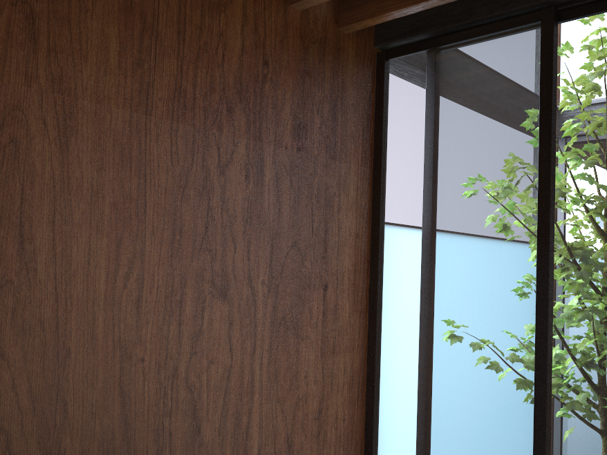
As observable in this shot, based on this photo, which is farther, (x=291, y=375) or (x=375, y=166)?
(x=375, y=166)

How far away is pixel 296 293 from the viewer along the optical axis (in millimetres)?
2298

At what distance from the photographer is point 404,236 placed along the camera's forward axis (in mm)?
2548

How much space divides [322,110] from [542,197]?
34.9 inches

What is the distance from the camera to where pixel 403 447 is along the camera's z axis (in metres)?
2.47

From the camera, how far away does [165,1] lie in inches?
74.8

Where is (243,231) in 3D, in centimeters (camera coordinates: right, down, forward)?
(-21, 1, 211)

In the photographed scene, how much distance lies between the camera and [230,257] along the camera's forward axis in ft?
6.78

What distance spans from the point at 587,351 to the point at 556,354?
108mm

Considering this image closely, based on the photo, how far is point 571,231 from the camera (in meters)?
2.14

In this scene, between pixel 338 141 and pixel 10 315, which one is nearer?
pixel 10 315

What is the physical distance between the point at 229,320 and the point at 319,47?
3.69 ft

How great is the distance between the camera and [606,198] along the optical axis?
2065 mm

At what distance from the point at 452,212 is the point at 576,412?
2.76 feet

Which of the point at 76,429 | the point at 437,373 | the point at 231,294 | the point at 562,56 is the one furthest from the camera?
the point at 437,373

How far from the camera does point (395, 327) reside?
100 inches

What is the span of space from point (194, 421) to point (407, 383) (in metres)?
0.94

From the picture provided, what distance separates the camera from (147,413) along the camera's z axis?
5.97 feet

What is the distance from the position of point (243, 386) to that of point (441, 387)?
80 cm

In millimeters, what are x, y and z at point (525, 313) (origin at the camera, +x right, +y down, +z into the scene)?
(788, 305, 2176)

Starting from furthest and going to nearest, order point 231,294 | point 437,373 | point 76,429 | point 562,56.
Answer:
point 437,373, point 562,56, point 231,294, point 76,429

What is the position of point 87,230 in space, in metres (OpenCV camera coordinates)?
(-0.60, 0.01, 1.69)
